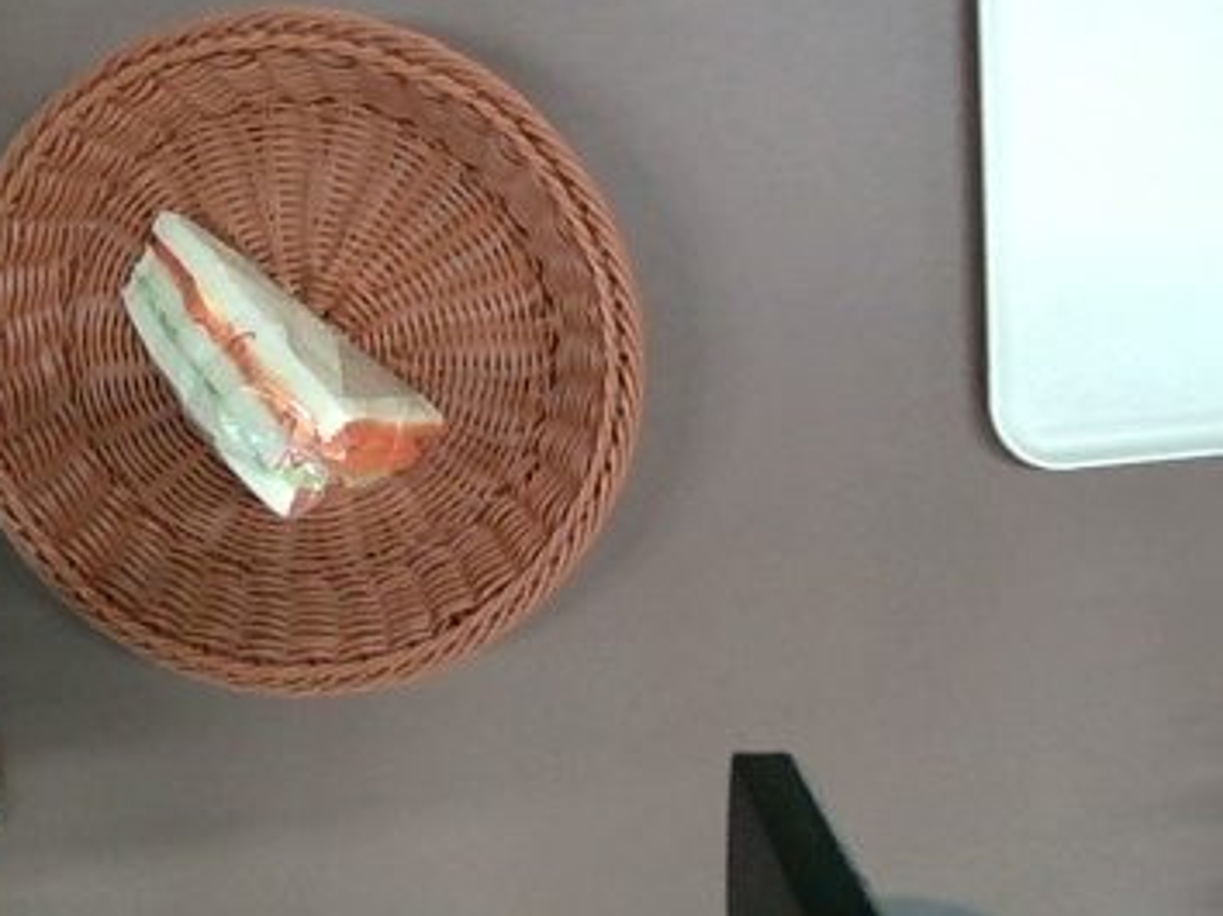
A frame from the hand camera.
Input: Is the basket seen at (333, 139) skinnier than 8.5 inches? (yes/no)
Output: no
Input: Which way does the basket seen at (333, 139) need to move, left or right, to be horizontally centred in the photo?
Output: right
